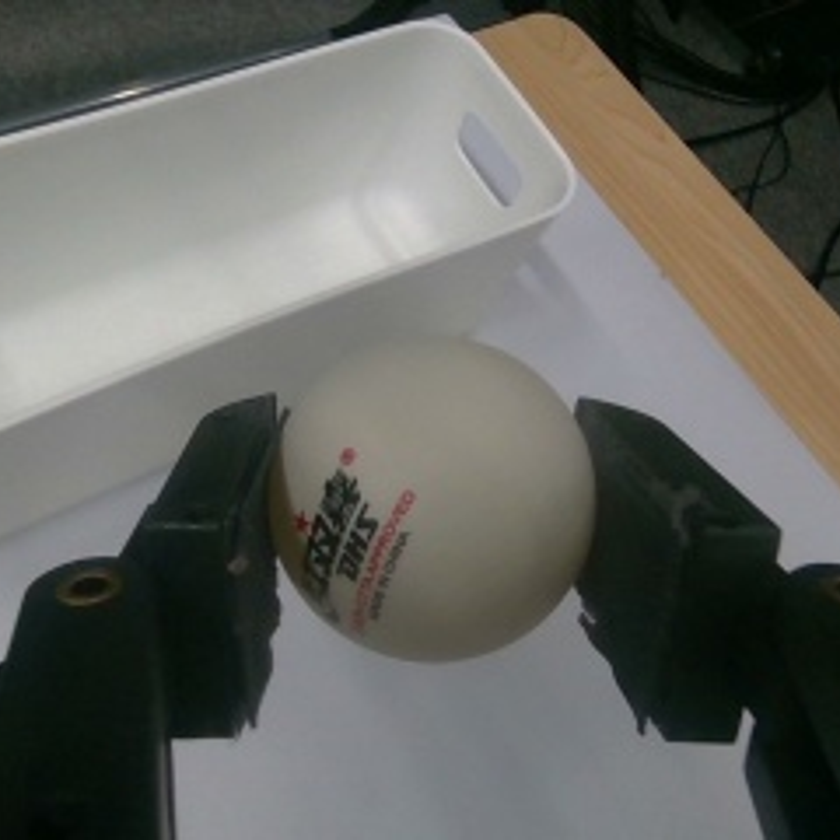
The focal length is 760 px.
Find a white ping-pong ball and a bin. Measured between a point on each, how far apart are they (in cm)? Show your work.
White ping-pong ball: at (432, 502), depth ≈ 7.9 cm
Bin: at (82, 264), depth ≈ 30.7 cm
Gap across the image ≈ 13.6 cm
Depth gap = 30.7 - 7.9 = 22.8 cm
Distance = √(gap across the image² + depth gap²) = √(13.6² + 22.8²) = 26.5 cm
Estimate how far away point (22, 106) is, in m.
1.205
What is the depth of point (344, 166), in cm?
34.7
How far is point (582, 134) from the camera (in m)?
0.444
